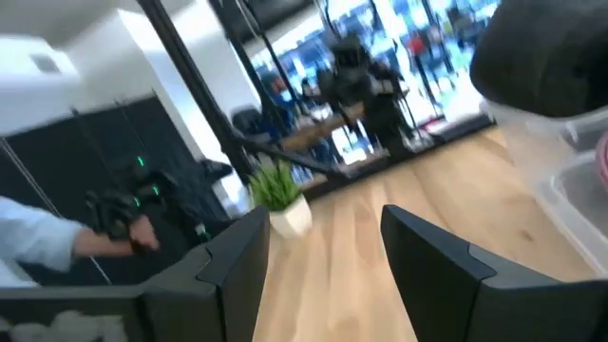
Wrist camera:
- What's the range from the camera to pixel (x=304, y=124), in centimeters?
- approximately 199.0 cm
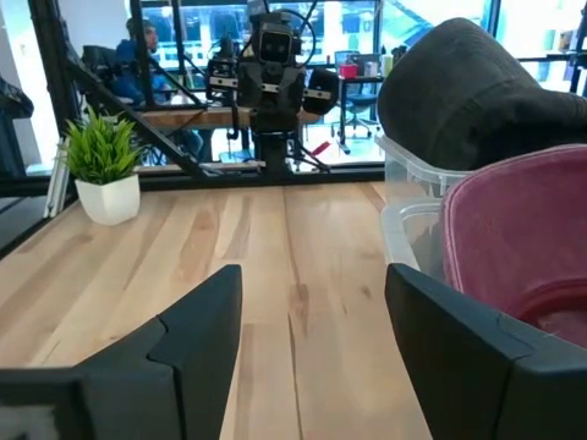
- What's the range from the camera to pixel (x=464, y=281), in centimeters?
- approximately 20.2 cm
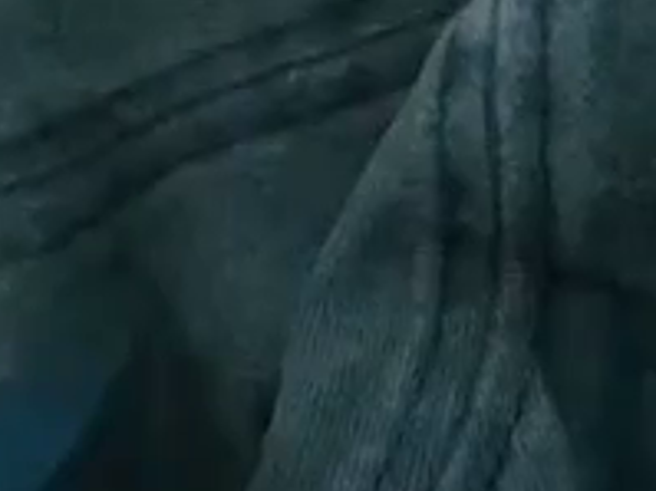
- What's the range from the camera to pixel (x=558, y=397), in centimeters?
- approximately 9.6 cm
